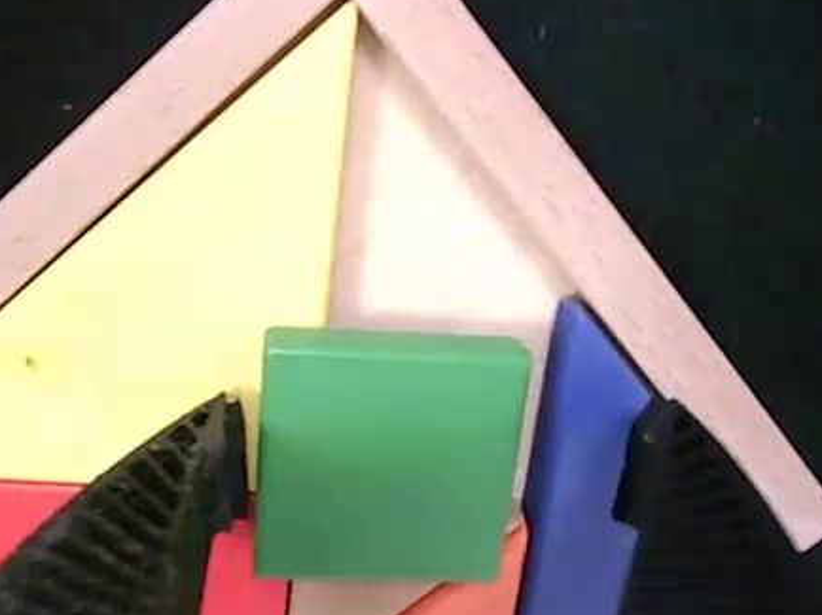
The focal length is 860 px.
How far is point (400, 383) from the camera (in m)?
0.113
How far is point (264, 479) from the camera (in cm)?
11.8
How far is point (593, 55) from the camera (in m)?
0.121
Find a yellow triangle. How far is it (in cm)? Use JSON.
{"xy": [161, 322], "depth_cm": 12.5}
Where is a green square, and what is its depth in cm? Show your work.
Location: (389, 456)
Opposite edges: (257, 451), (516, 464)
Span in pixels = sqrt((516 - 257)**2 + (464 - 451)**2) = 259 px
Physical span ~ 3.5 cm
Depth = focal length * physical span / span in pixels = 860 * 3.5 / 259 = 11.6 cm
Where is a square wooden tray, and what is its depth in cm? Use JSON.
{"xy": [482, 78], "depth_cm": 11.8}
